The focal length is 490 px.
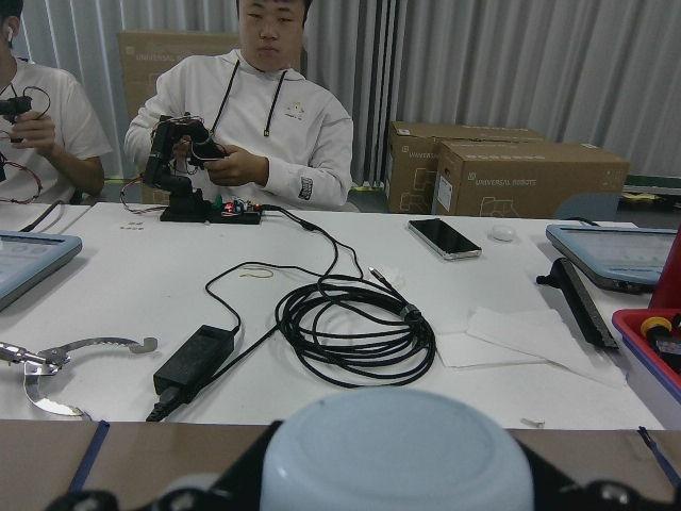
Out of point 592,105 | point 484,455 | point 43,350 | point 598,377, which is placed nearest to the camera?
point 484,455

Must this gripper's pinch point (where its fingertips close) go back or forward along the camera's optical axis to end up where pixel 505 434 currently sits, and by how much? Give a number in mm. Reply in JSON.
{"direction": "back", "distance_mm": 45}

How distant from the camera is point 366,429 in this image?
0.376 ft

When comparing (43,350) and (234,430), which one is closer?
(234,430)

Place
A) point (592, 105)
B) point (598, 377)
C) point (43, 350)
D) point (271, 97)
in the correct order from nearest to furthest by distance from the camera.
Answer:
point (43, 350)
point (598, 377)
point (271, 97)
point (592, 105)

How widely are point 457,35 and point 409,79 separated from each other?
0.362 metres

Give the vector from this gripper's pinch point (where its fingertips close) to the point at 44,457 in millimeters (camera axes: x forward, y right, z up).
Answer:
(232, -252, -104)

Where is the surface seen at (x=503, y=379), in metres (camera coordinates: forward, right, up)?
(0.617, 0.197, -0.159)

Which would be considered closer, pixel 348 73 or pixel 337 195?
pixel 337 195

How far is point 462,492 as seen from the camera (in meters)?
0.104

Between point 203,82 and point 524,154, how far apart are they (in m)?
1.777

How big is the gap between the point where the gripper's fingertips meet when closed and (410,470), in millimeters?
59

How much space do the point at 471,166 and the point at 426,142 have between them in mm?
408

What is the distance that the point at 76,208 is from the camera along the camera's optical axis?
101.2 centimetres

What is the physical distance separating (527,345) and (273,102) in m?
0.936

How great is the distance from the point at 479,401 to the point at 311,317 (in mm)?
256

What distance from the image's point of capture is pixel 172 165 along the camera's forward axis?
107.3cm

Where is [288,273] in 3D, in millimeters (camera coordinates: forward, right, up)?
(823, -96, -34)

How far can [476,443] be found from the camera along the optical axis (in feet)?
0.362

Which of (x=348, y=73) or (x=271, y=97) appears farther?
(x=348, y=73)

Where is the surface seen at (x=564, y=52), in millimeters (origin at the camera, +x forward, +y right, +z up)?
(2991, 1329, 1218)

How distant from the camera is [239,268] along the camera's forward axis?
0.825m

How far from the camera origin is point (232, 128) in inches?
50.95

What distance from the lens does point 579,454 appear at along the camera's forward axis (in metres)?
0.421

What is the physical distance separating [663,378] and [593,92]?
302.6 centimetres

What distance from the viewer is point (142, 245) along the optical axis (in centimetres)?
88.0

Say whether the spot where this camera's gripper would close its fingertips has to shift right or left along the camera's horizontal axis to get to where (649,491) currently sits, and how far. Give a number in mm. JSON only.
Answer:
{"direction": "right", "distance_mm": 232}
